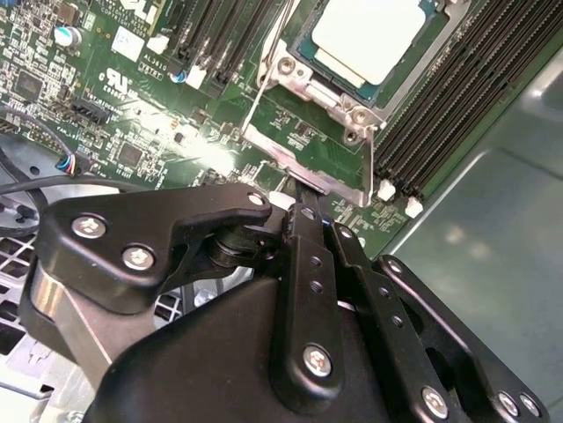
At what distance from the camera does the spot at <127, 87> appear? That's 182 millimetres.
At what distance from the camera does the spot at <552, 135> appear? That's 160 millimetres.
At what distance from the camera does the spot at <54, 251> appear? That's 65 millimetres.
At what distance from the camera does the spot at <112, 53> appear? That's 174 millimetres.
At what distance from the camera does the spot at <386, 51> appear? That's 169 millimetres.
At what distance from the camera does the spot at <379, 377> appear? That's 73 millimetres.
